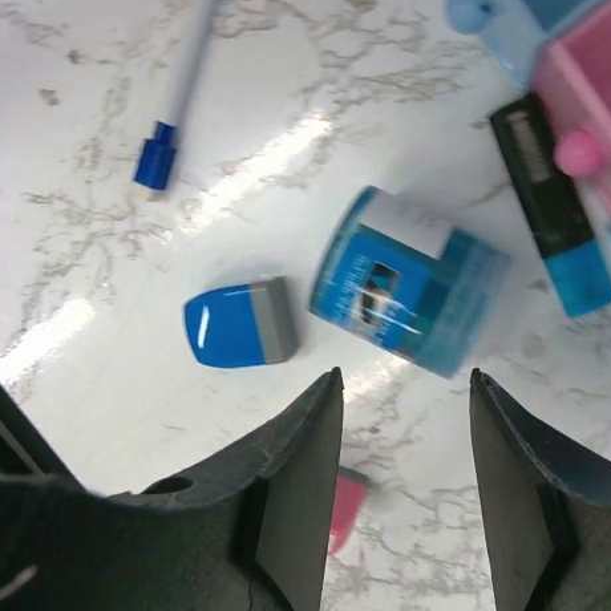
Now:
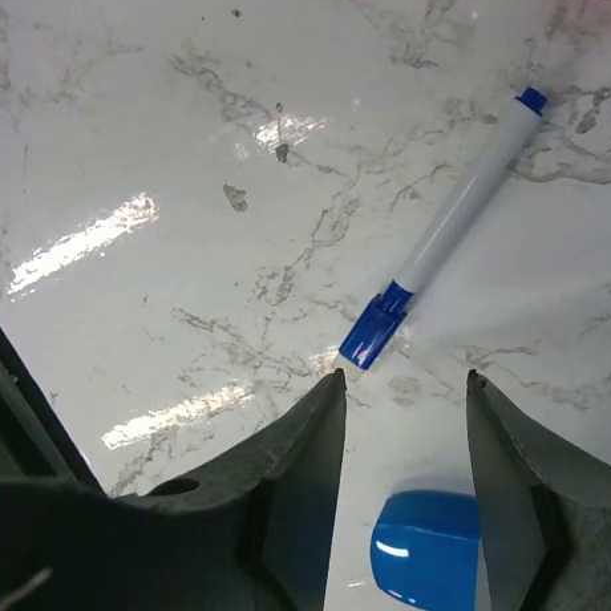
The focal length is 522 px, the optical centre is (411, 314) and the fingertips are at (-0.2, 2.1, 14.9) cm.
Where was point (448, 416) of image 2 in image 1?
[223, 220]
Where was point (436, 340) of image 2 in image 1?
[200, 163]
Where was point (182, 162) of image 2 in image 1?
[7, 80]
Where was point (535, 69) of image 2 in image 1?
out of view
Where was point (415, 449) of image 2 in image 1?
[208, 254]
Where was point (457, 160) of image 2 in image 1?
[181, 35]
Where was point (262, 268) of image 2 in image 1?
[77, 144]
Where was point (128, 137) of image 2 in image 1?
out of view
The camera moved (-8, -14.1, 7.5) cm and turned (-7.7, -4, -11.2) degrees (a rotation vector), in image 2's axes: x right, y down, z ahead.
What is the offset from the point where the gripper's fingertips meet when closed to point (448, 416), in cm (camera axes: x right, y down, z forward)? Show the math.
In image 1: (223, 220)
Lens distortion: small
With the camera's turn undone = (223, 220) rotated by (7.7, 4, 11.2) degrees = (286, 116)
Shift in y = 116 - 416 = -300 px
Pixels from centre = 116 - 314 = -198 px
Depth = (focal length × move down - pixels from centre × move ahead) / shift = (522 × (-14.1) - (-198) × 7.5) / (-300) = (-7360.2 - (-1485)) / (-300) = -5875.2 / (-300) = 19.6 cm
Right of the camera = (x - centre x) × depth / focal length = (448 - 411) × 19.6 / 522 = 1.4 cm
Down from the camera = (y - centre y) × depth / focal length = (416 - 314) × 19.6 / 522 = 3.8 cm
Offset = (right, down, depth) - fingertips = (1.4, 3.8, 19.6) - (-0.2, 2.1, 14.9) = (1.6, 1.7, 4.7) cm
Would the fingertips close on that exact spot? no
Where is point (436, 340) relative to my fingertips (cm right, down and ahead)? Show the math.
In image 1: (200, 163)
Lens distortion: small
With the camera's turn undone = (200, 163) rotated by (7.7, 4, 11.2) degrees = (272, 52)
Shift in y = 52 - 340 = -288 px
Pixels from centre = 52 - 314 = -262 px
Depth = (focal length × move down - pixels from centre × move ahead) / shift = (522 × (-14.1) - (-262) × 7.5) / (-288) = (-7360.2 - (-1965)) / (-288) = -5395.2 / (-288) = 18.7 cm
Right of the camera = (x - centre x) × depth / focal length = (436 - 411) × 18.7 / 522 = 0.9 cm
Down from the camera = (y - centre y) × depth / focal length = (340 - 314) × 18.7 / 522 = 0.9 cm
Offset = (right, down, depth) - fingertips = (0.9, 0.9, 18.7) - (-0.2, 2.1, 14.9) = (1.1, -1.2, 3.8) cm
Would the fingertips close on that exact spot? no
